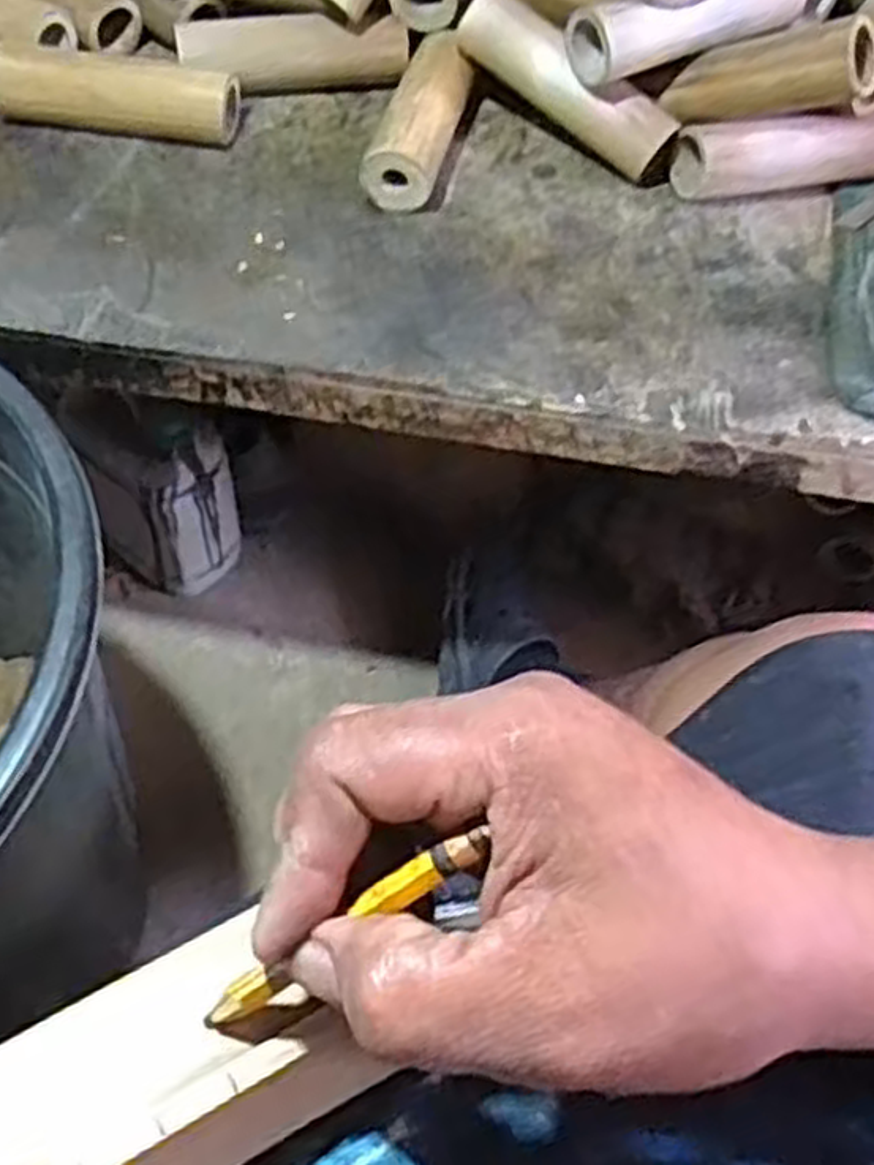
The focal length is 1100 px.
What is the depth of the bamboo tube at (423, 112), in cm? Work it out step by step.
Endpoints: (453, 33), (381, 211)
Real size: about 14.5 cm
Apparent size = sqrt((453 - 381)^2 + (211 - 33)^2) = 192 px
Distance = focal length * real size / apparent size = 1100 * 14.5 / 192 = 83.1 cm
